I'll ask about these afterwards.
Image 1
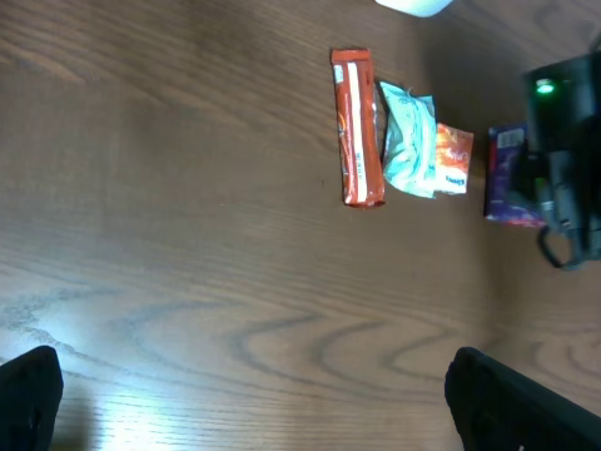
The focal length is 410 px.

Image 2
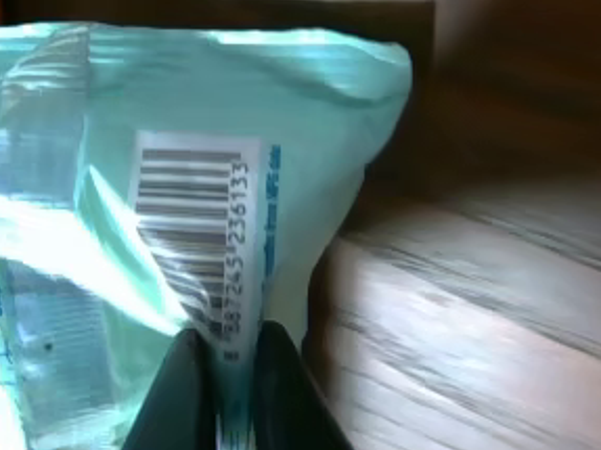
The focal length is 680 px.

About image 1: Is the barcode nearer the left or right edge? Right
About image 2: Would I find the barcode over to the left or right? Left
